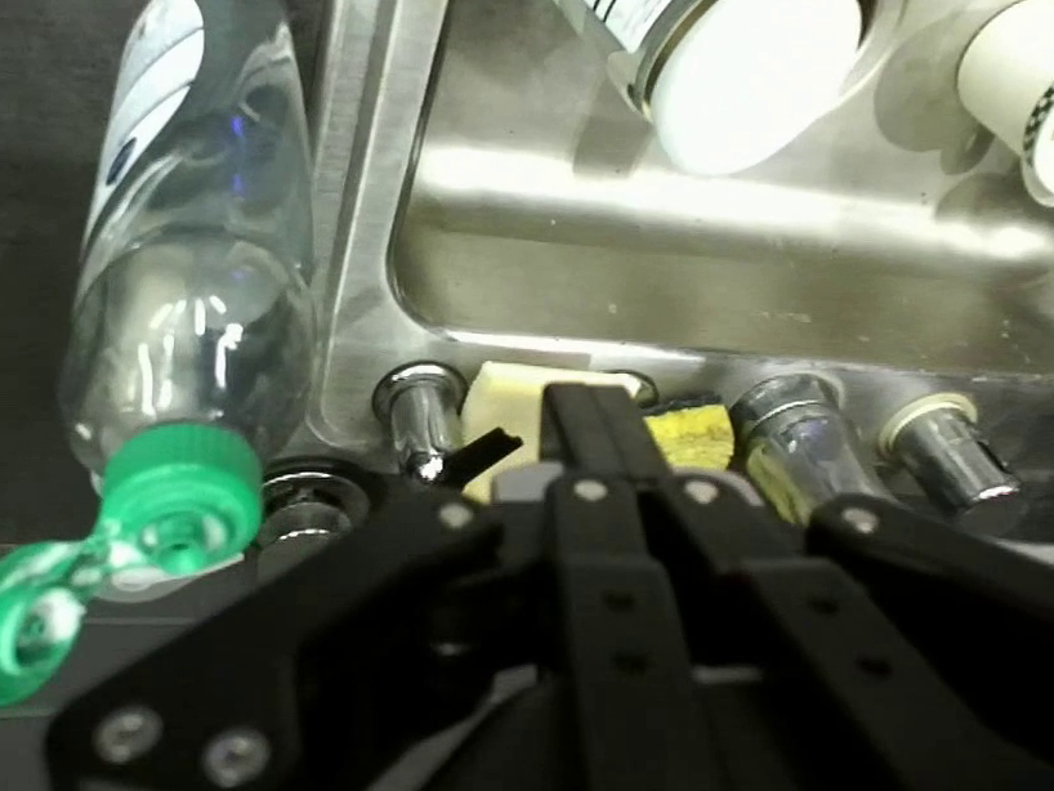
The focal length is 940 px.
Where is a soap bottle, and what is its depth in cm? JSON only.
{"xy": [193, 317], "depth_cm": 19.2}
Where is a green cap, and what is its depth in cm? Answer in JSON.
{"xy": [177, 523], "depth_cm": 17.5}
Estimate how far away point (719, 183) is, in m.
0.56
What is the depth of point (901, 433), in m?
0.53
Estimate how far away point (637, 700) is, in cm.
8.1
